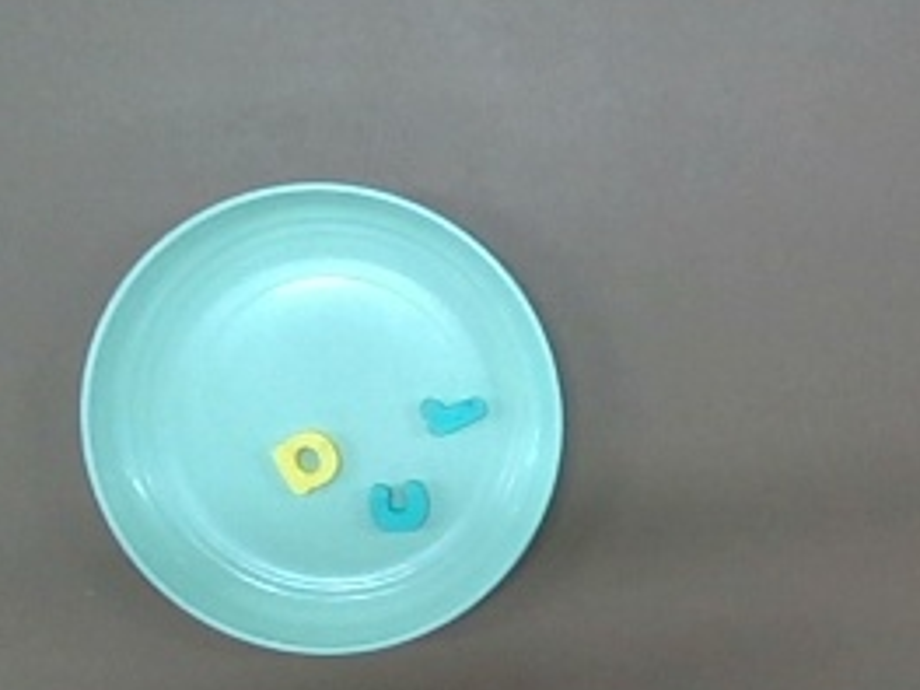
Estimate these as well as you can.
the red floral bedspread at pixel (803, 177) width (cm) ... no red floral bedspread visible
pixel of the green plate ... (320, 418)
